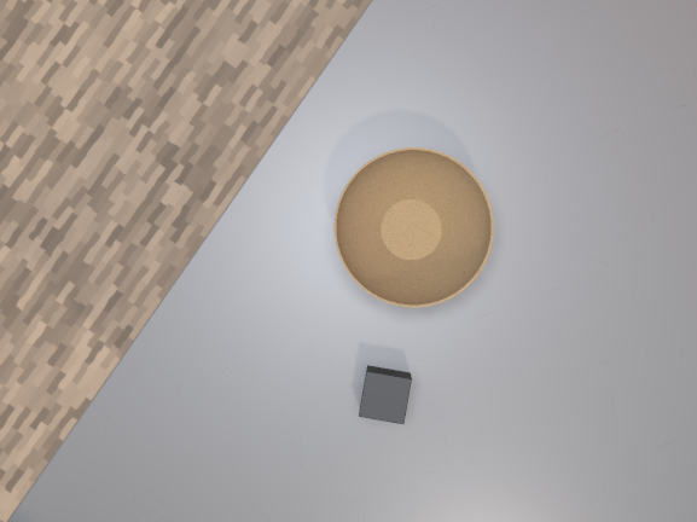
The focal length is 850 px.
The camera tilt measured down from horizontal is 88°.
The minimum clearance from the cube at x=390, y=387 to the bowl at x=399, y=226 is 7.2 centimetres.
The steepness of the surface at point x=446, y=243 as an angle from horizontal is 48°.
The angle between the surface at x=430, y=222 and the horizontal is 0°.
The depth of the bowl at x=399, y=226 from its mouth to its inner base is 6.7 centimetres.
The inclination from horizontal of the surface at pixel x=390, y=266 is 50°.
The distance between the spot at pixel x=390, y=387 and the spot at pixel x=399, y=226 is 16.1 centimetres.
